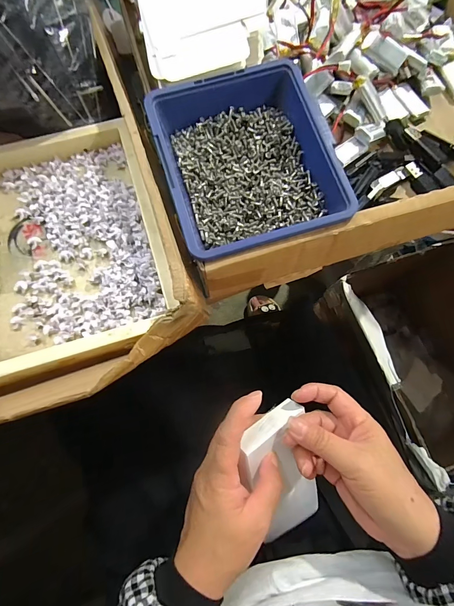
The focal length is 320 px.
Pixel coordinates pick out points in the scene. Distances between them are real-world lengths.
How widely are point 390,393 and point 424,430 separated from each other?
223mm

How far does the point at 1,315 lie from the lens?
24.6cm

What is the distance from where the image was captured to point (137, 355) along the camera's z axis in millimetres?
218

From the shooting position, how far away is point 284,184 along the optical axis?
0.252m

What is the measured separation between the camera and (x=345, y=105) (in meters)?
0.293

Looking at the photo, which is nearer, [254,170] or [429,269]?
[254,170]

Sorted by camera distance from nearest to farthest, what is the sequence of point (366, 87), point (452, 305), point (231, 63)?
point (231, 63) < point (366, 87) < point (452, 305)

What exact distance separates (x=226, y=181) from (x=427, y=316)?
77.6 cm

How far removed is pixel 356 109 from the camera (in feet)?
0.959

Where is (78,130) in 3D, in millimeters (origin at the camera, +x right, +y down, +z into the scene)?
(-130, -150, 276)

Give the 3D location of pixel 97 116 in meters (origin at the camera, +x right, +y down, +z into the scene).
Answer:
(-0.117, -0.167, 0.284)

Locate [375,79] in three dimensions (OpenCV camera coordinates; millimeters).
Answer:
(144, -216, 306)

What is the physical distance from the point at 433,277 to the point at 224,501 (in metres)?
0.758

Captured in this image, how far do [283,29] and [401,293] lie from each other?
83.0cm

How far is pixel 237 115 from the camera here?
0.260 metres

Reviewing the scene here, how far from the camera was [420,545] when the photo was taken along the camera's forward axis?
219mm

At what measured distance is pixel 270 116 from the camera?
26.1 cm

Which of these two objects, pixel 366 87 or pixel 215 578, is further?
pixel 366 87

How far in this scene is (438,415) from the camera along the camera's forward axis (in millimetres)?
709

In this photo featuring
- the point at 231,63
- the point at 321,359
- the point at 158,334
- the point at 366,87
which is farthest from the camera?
the point at 321,359

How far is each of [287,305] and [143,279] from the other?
748 millimetres

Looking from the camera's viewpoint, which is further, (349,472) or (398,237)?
(398,237)

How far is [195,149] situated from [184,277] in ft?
0.375
